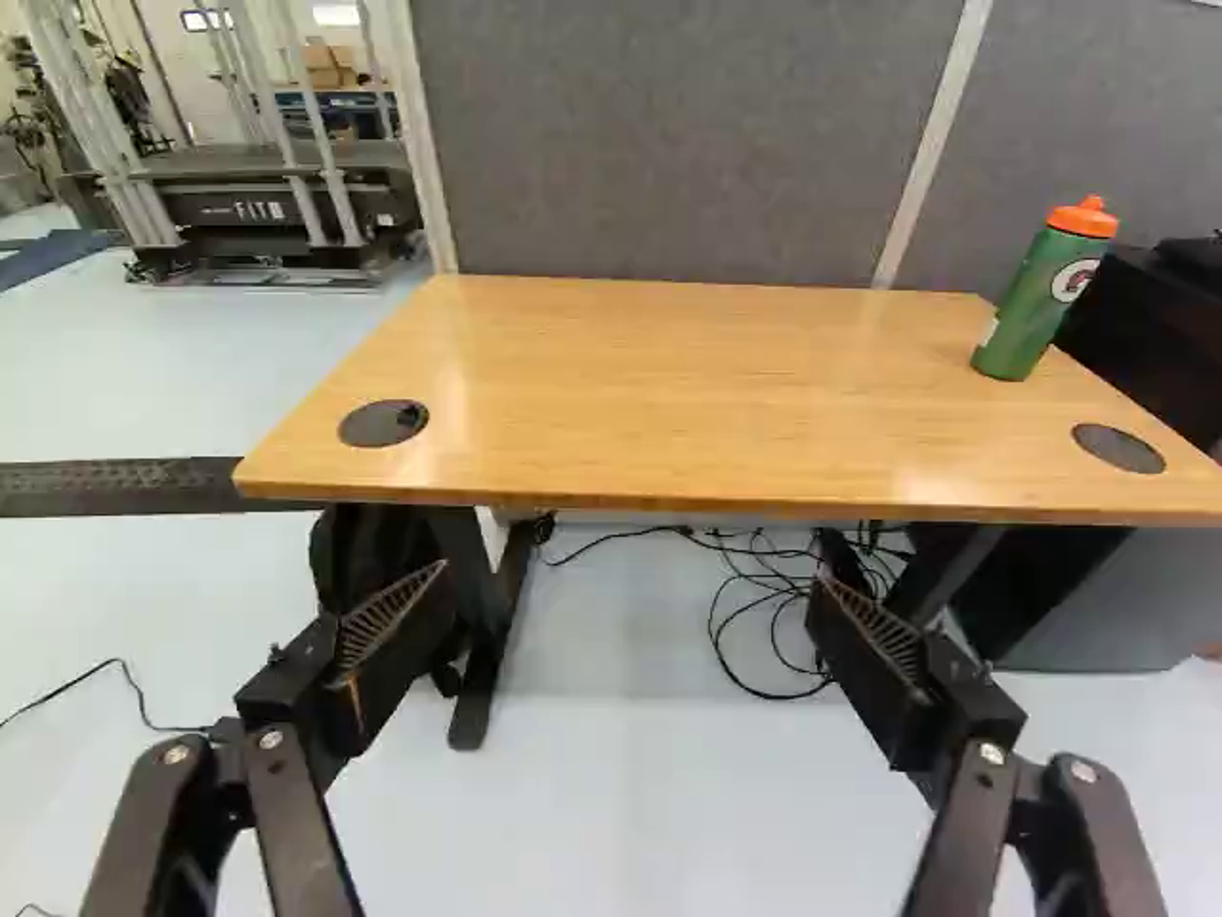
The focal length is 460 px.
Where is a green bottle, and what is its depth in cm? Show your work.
Location: (1032, 308)
Edges: (1016, 273), (1072, 303)
Size in the image = √((1072 - 1016)² + (303 - 273)²) = 64 px
True size ≈ 7.2 cm
Depth = focal length · true size / size in the image = 460 · 7.2 / 64 = 51.8 cm
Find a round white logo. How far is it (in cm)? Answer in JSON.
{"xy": [1074, 281], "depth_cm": 51.9}
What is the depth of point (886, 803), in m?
0.81
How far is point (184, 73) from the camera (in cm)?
483.3
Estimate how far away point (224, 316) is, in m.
2.33
